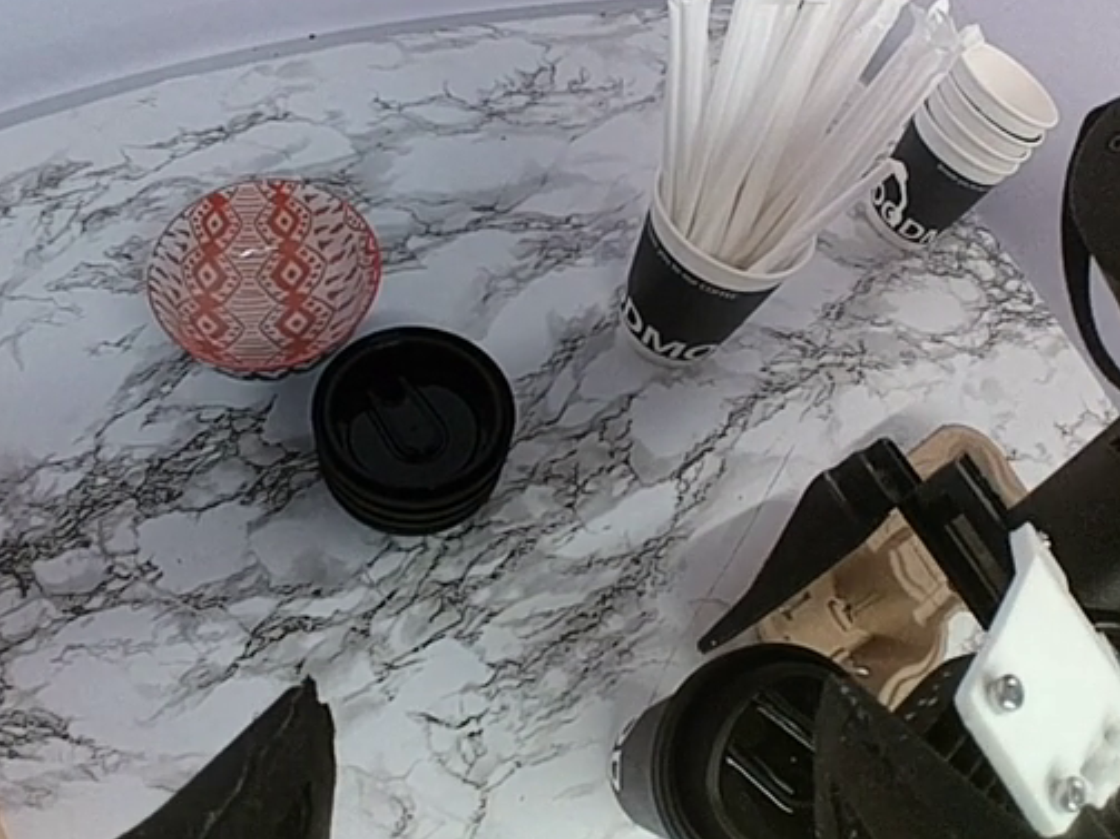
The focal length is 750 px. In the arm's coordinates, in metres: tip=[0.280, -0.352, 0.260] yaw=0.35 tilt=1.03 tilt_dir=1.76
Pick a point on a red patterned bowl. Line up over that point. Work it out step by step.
Red patterned bowl: pixel (263, 272)
Where the gripper would land: (435, 755)
Offset right in the image ~ -0.112 m
Offset up in the image ~ 0.241 m
Image right, in the arm's axes = (cos(yaw), sin(yaw)) = (cos(0.35), sin(0.35)) = (0.939, 0.343)
Image up, in the arm's axes = (-sin(yaw), cos(yaw)) = (-0.343, 0.939)
Move = offset right * image right + offset up * image up = -0.112 * (0.939, 0.343) + 0.241 * (-0.343, 0.939) = (-0.188, 0.188) m
Goal = tip + move = (0.280, -0.352) + (-0.188, 0.188) = (0.092, -0.164) m
Length of the move = sqrt((-0.188)**2 + 0.188**2) = 0.266 m
Already lined up (within 0.02 m)? 0.266 >= 0.02, so no
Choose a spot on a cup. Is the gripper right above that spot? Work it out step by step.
Cup: pixel (742, 780)
Where the gripper would land: (435, 755)
Offset right in the image ~ 0.088 m
Offset up in the image ~ -0.012 m
Image right, in the arm's axes = (cos(yaw), sin(yaw)) = (cos(0.35), sin(0.35)) = (0.939, 0.343)
Image up, in the arm's axes = (-sin(yaw), cos(yaw)) = (-0.343, 0.939)
Move = offset right * image right + offset up * image up = 0.088 * (0.939, 0.343) + (-0.012) * (-0.343, 0.939) = (0.087, 0.019) m
Goal = tip + move = (0.280, -0.352) + (0.087, 0.019) = (0.367, -0.333) m
Length of the move = sqrt(0.087**2 + 0.019**2) = 0.089 m
Lined up (within 0.02 m)? 0.089 >= 0.02, so no
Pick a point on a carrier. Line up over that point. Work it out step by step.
Carrier: pixel (905, 573)
Where the gripper would land: (435, 755)
Offset right in the image ~ 0.232 m
Offset up in the image ~ 0.080 m
Image right, in the arm's axes = (cos(yaw), sin(yaw)) = (cos(0.35), sin(0.35)) = (0.939, 0.343)
Image up, in the arm's axes = (-sin(yaw), cos(yaw)) = (-0.343, 0.939)
Move = offset right * image right + offset up * image up = 0.232 * (0.939, 0.343) + 0.080 * (-0.343, 0.939) = (0.190, 0.155) m
Goal = tip + move = (0.280, -0.352) + (0.190, 0.155) = (0.470, -0.197) m
Length of the move = sqrt(0.190**2 + 0.155**2) = 0.245 m
Already lined up (within 0.02 m)? 0.245 >= 0.02, so no
